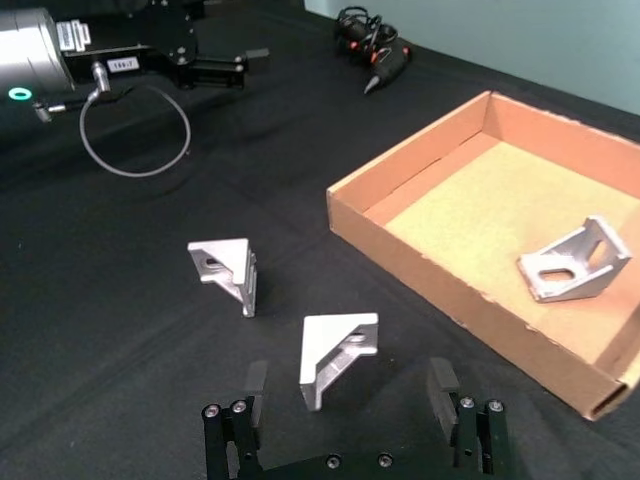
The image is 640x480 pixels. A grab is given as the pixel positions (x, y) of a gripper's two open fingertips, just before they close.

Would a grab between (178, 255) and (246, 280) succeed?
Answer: No

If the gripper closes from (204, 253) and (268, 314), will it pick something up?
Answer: Yes

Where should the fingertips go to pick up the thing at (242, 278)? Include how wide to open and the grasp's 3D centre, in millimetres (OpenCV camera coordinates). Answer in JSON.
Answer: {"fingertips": [[214, 296], [264, 255]], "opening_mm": 46, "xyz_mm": [-54, 24, 271]}

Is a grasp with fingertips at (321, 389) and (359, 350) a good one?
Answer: No

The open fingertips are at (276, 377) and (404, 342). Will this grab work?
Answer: Yes

